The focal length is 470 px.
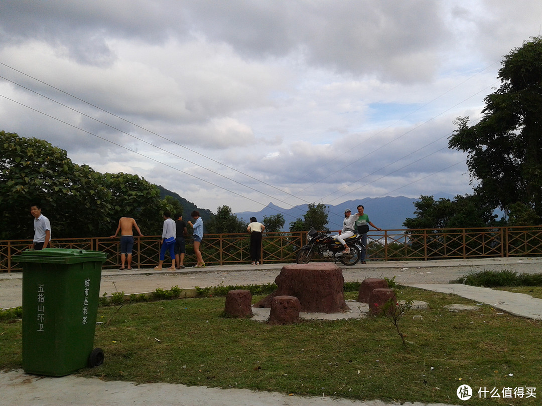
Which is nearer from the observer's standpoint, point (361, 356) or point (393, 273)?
point (361, 356)

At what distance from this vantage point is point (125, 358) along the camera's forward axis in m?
4.65

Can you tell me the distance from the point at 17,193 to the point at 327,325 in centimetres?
1256

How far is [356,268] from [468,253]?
530 centimetres

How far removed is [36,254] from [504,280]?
9194 mm

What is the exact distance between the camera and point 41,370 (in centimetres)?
416

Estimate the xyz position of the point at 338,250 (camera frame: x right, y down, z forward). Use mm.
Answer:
(1966, 1381, 13750)

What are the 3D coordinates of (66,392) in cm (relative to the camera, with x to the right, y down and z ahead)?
(-163, 152, 377)

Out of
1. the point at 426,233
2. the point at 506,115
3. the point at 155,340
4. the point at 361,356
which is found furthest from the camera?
the point at 506,115

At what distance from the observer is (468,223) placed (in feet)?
79.7

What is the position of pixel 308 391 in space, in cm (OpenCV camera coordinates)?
(29, 146, 367)

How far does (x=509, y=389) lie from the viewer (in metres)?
3.59

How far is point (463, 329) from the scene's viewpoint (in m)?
5.62

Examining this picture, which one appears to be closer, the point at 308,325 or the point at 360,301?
the point at 308,325

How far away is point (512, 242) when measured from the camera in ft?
55.8

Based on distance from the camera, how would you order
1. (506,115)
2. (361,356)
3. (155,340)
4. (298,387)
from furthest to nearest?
(506,115) > (155,340) > (361,356) > (298,387)

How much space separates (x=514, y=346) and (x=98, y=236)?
51.0 ft

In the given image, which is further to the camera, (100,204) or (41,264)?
(100,204)

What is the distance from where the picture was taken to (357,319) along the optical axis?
6316 millimetres

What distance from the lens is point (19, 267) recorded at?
15.2 meters

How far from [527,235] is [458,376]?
14834 mm

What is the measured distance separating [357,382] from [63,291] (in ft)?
8.59

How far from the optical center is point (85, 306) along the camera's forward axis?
170 inches
